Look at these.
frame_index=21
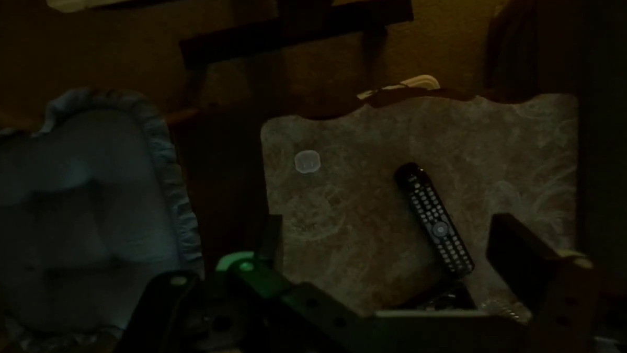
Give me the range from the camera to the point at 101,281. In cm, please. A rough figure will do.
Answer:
~76 cm
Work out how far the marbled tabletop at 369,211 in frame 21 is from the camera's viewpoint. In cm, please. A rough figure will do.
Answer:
~64 cm
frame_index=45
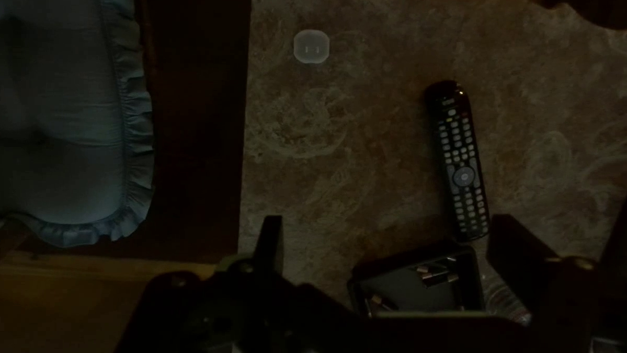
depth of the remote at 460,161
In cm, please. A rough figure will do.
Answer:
~45 cm
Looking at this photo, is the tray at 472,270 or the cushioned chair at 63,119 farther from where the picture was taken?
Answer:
the cushioned chair
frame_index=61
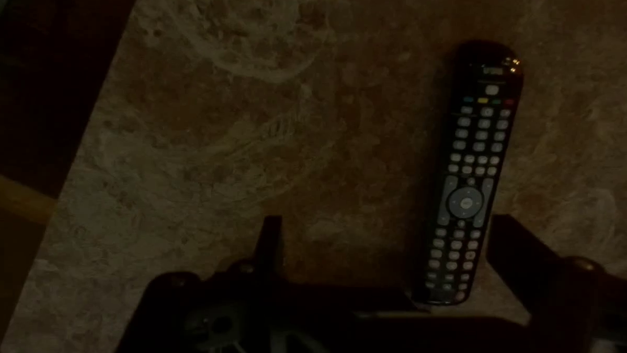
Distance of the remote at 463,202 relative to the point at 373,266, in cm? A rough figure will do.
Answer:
~10 cm
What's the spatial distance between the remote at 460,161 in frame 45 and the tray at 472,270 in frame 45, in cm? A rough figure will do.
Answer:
~15 cm
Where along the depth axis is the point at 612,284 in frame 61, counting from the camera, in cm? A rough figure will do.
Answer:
~11 cm
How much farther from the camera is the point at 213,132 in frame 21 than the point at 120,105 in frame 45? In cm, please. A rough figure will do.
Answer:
60 cm
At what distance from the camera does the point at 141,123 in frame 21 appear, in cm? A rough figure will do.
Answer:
~70 cm
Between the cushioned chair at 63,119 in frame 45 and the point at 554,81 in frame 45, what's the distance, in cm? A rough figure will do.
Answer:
~68 cm
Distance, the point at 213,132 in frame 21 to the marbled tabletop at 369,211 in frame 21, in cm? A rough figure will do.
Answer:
~70 cm
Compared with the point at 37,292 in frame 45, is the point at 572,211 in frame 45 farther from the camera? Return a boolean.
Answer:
false
